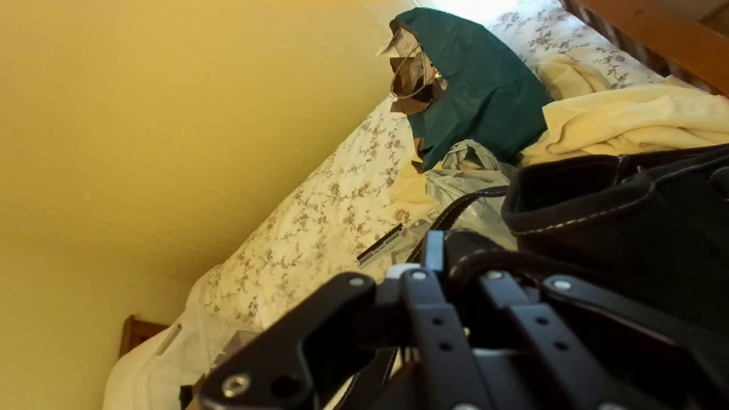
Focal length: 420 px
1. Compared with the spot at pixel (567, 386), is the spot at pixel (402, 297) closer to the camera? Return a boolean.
false
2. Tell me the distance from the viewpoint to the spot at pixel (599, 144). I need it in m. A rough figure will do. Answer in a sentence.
From the viewpoint of this photo, the spot at pixel (599, 144) is 0.63 meters away.
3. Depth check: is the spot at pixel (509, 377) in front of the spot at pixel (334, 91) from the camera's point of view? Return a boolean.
true
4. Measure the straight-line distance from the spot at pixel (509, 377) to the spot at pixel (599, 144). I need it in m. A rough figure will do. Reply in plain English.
Straight-line distance, the spot at pixel (509, 377) to the spot at pixel (599, 144): 0.65 meters.
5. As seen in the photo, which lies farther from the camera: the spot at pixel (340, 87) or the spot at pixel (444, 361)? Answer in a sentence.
As for the spot at pixel (340, 87) and the spot at pixel (444, 361), the farther away is the spot at pixel (340, 87).
